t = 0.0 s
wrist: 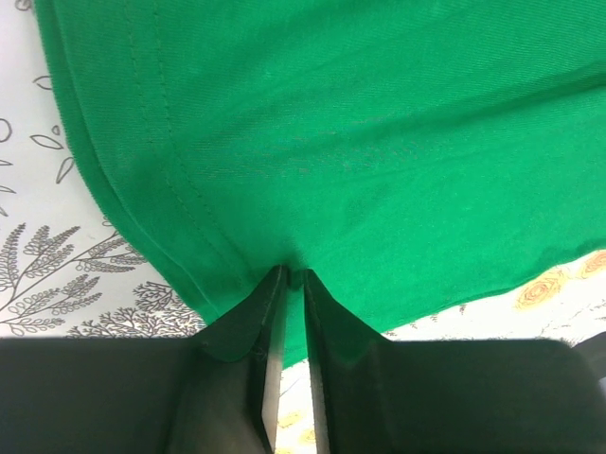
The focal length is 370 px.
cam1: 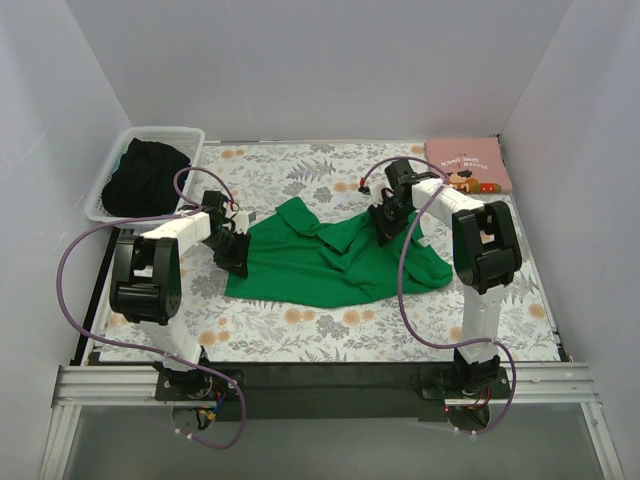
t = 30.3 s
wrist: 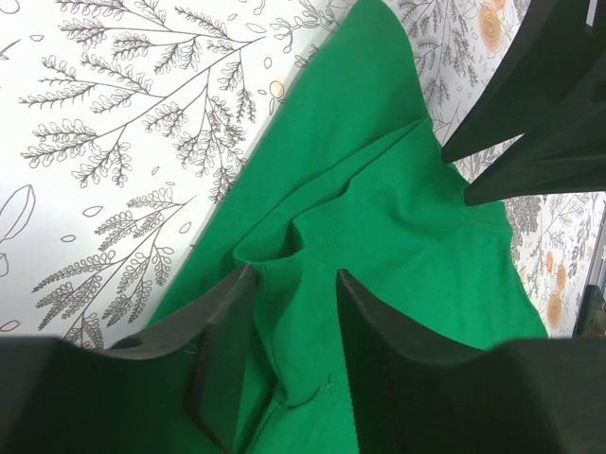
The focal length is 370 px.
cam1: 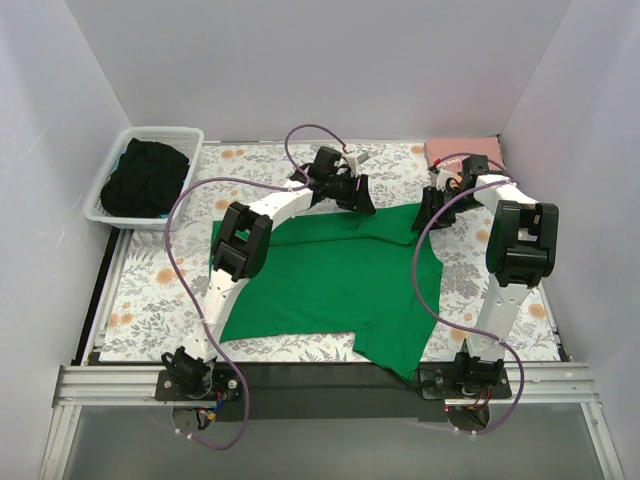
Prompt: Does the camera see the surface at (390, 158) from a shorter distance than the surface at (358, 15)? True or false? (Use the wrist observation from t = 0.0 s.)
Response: false

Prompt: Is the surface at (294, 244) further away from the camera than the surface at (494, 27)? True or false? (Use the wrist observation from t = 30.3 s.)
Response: false

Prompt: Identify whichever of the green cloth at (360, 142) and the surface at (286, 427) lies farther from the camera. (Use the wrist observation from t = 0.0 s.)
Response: the surface at (286, 427)

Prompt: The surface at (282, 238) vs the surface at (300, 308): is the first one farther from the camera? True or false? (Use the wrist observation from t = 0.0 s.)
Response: false

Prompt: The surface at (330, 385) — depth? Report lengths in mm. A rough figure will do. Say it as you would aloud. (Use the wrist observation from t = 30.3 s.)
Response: one hundred ninety-four millimetres

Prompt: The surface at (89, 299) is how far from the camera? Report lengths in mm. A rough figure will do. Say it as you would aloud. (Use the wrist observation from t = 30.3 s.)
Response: one hundred forty millimetres

